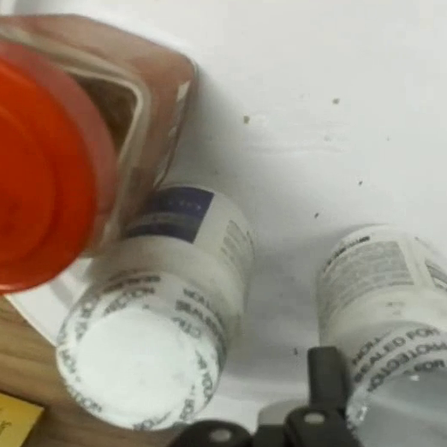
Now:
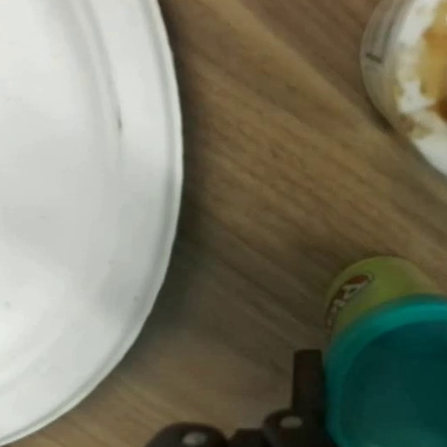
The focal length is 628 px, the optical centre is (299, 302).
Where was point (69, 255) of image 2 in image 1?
out of view
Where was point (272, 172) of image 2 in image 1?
out of view
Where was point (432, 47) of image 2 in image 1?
out of view
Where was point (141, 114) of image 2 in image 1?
out of view
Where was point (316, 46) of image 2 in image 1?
out of view
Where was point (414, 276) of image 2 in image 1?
out of view
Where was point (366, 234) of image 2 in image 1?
out of view
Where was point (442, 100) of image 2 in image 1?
out of view
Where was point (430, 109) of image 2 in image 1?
out of view
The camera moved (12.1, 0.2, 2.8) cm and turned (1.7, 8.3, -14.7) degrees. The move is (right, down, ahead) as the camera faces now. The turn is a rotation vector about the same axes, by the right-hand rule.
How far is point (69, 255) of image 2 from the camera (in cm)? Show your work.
Match in image 1: out of view, so can't triangulate
Depth ≈ 19.4 cm
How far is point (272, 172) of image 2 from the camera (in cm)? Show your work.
Match in image 1: out of view, so can't triangulate
Depth ≈ 18.8 cm
